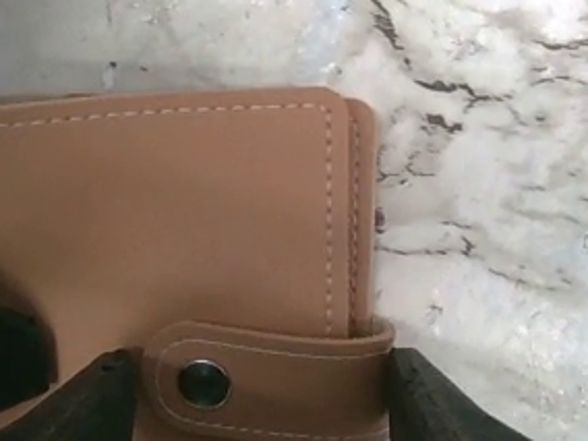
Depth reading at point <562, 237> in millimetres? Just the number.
155

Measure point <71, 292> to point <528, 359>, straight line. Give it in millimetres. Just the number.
89

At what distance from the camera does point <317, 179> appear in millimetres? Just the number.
144

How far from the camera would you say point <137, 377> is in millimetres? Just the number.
145

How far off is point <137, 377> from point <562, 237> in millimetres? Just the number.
84

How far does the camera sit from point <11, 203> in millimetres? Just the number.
142

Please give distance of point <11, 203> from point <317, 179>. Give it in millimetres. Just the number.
54

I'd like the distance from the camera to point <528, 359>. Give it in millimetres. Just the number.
159

